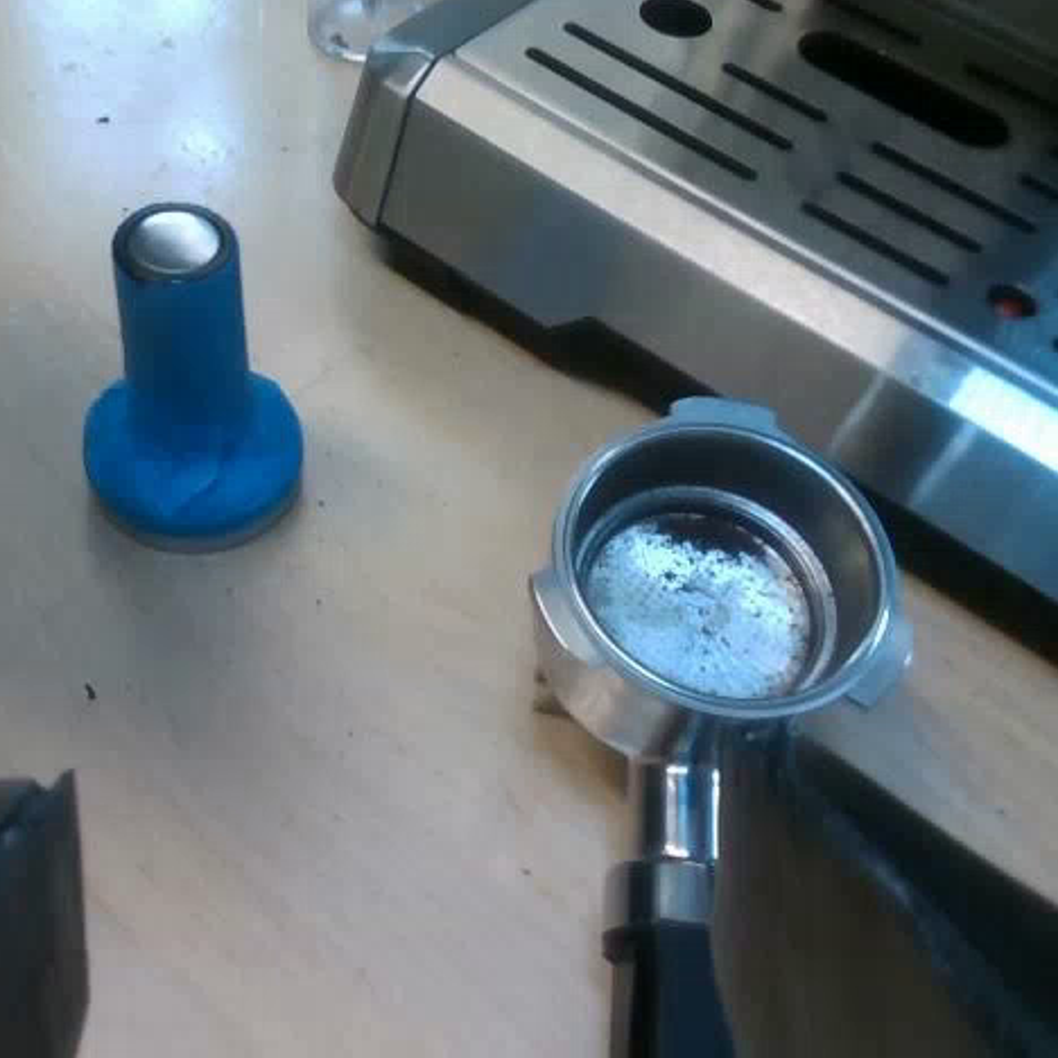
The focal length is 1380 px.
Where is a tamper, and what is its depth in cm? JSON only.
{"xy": [191, 392], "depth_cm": 28.8}
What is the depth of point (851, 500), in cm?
24.7
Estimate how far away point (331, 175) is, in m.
0.395
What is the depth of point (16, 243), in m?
0.370
